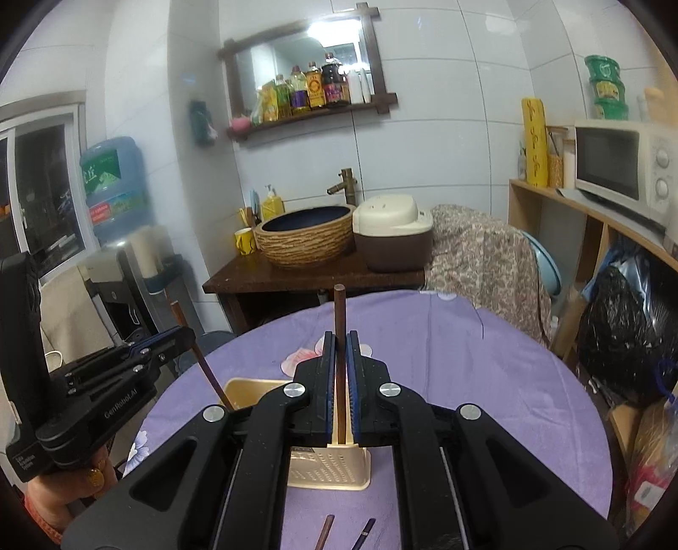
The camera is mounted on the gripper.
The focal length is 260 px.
From the viewpoint of this photo, pixel (256, 331) is 0.571 metres away.
From the viewpoint of this photo, pixel (427, 231) is 0.679 metres away.
From the viewpoint of this photo, pixel (255, 393) is 0.245 metres away.
From the viewpoint of this photo, pixel (244, 402) is 0.243 metres away.
From the viewpoint of this photo, pixel (340, 320) is 0.124 metres away.
From the viewpoint of this photo, pixel (215, 187) is 0.989 metres away.
